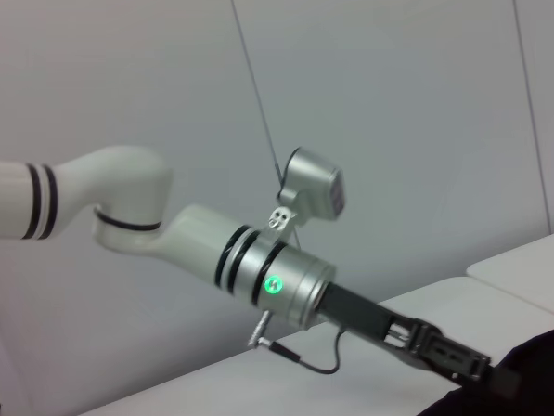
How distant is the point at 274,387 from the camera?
25.47 inches

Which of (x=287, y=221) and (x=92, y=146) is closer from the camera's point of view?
(x=287, y=221)

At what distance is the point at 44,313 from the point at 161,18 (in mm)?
409

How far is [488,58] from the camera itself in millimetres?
818

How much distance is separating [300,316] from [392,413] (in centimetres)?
14.9

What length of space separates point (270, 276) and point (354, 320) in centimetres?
7.9

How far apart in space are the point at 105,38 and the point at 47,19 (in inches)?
2.65

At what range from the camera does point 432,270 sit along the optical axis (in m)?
0.87

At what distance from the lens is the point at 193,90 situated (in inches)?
29.23

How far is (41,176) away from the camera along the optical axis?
0.45m

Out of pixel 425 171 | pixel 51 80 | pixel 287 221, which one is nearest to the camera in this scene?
pixel 287 221

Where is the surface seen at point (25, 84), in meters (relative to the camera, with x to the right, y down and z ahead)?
(-0.306, -0.150, 0.700)

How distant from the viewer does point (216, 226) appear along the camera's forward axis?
502 mm

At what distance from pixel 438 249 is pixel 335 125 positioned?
0.26 meters

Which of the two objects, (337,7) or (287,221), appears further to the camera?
(337,7)

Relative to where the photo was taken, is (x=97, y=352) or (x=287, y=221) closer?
(x=287, y=221)

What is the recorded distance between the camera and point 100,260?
2.456 ft

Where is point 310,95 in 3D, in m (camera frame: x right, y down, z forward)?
(0.046, -0.156, 0.777)

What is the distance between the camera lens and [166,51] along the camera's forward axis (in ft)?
2.38

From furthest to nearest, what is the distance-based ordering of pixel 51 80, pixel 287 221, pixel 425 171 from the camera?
pixel 425 171 > pixel 51 80 > pixel 287 221

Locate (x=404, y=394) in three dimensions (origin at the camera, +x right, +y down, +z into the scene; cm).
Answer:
(12.7, 18.5, 55.9)

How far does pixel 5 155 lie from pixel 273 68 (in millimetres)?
357

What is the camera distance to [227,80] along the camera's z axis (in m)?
0.75
